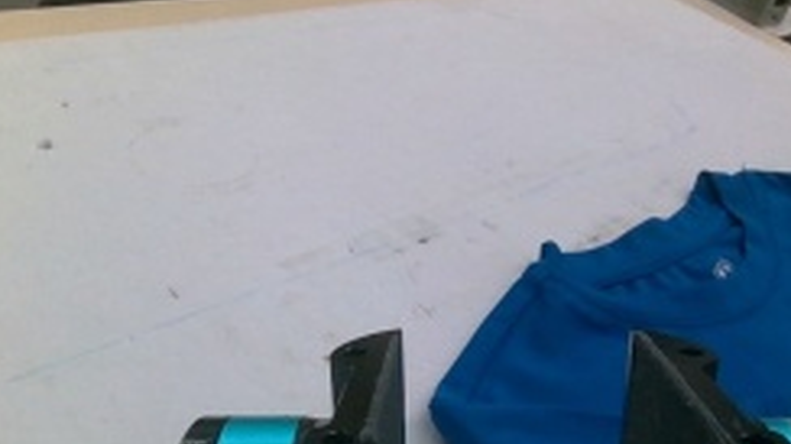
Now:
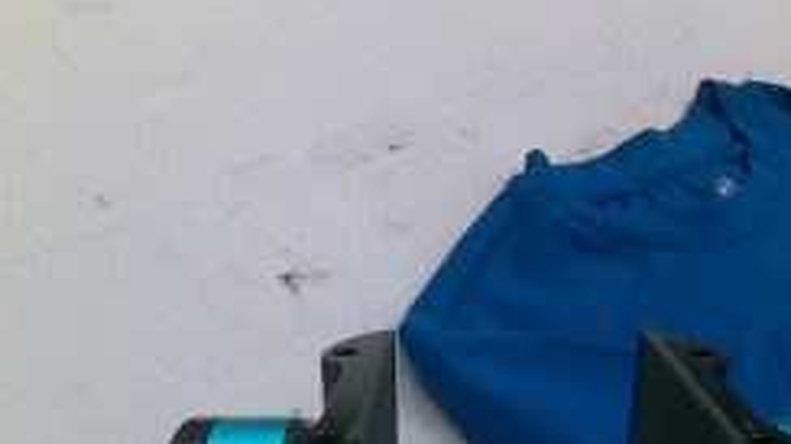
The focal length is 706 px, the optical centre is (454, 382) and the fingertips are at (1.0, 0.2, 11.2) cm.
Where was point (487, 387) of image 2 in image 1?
out of view
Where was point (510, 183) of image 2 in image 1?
[527, 270]
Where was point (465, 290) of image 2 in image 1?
[487, 367]
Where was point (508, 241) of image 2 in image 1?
[525, 323]
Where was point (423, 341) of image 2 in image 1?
[451, 414]
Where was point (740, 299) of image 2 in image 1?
[737, 372]
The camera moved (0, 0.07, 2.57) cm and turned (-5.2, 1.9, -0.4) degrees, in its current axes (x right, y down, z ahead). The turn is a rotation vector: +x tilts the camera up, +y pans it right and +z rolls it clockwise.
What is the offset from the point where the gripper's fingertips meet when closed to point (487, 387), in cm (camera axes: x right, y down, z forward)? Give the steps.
In image 1: out of view, so can't triangulate
Depth ≈ 17.4 cm
Right of the camera = (x - centre x) × depth / focal length = (487 - 454) × 17.4 / 706 = 0.8 cm
Down from the camera = (y - centre y) × depth / focal length = (387 - 382) × 17.4 / 706 = 0.1 cm
Offset = (right, down, depth) - fingertips = (0.8, 0.1, 17.4) - (1.0, 0.2, 11.2) = (-0.2, -0.1, 6.2) cm
Between the fingers? no
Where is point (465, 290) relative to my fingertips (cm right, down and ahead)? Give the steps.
In image 1: (487, 367)
Lens distortion: small
Without the rotation = (487, 367) rotated by (5.2, -1.9, 0.4) degrees = (464, 303)
Parallax in y = 303 - 290 = 13 px
Pixels from centre = 303 - 382 = -79 px
Depth = (focal length × move down - pixels from centre × move ahead) / parallax = (706 × 0.07 - (-79) × 2.57) / 13 = (49.42 - (-203.03)) / 13 = 252.45 / 13 = 19.4 cm
Right of the camera = (x - centre x) × depth / focal length = (465 - 454) × 19.4 / 706 = 0.3 cm
Down from the camera = (y - centre y) × depth / focal length = (290 - 382) × 19.4 / 706 = -2.5 cm
Offset = (right, down, depth) - fingertips = (0.3, -2.5, 19.4) - (1.0, 0.2, 11.2) = (-0.7, -2.7, 8.2) cm
Between the fingers? no
